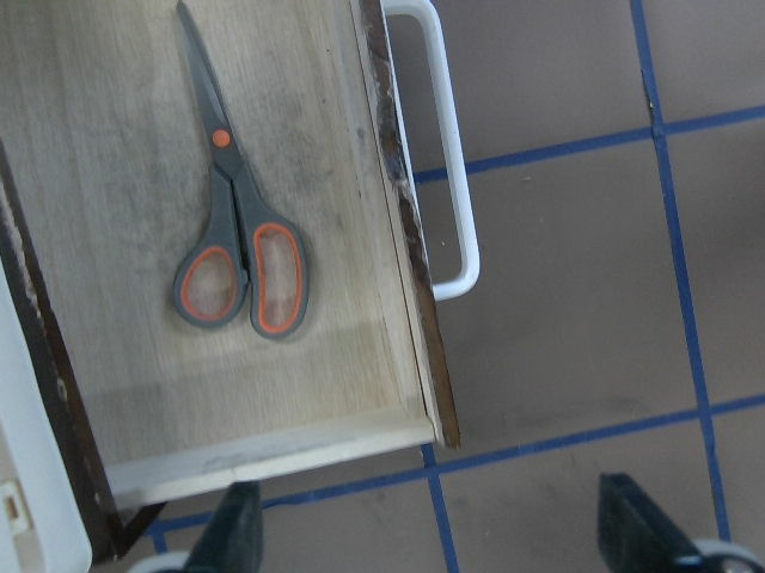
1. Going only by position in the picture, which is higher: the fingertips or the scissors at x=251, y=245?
the scissors at x=251, y=245
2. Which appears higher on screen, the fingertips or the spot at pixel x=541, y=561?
the fingertips
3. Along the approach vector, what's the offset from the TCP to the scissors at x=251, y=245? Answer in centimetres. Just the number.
16.5
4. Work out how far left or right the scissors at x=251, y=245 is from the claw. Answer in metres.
left: 0.090
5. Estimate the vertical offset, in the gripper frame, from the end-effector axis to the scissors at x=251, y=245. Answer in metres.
up: 0.066
